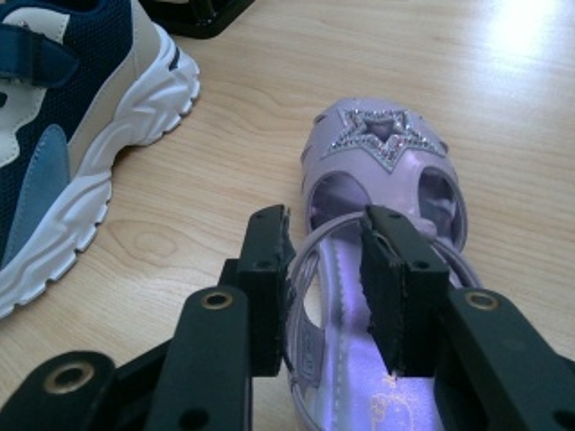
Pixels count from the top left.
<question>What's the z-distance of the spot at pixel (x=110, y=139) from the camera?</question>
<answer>8.6 inches</answer>
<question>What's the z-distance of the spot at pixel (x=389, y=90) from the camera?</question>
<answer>9.9 inches</answer>
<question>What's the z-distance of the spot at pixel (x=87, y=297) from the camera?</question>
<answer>7.3 inches</answer>
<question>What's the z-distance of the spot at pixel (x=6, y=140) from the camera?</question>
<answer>6.7 inches</answer>
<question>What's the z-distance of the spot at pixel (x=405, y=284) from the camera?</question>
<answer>3.0 inches</answer>
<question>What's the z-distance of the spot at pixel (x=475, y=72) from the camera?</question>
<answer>10.0 inches</answer>
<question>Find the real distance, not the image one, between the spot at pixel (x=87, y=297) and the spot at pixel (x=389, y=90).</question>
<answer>8.3 inches</answer>
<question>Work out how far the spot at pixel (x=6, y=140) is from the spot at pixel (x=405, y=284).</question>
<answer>7.0 inches</answer>
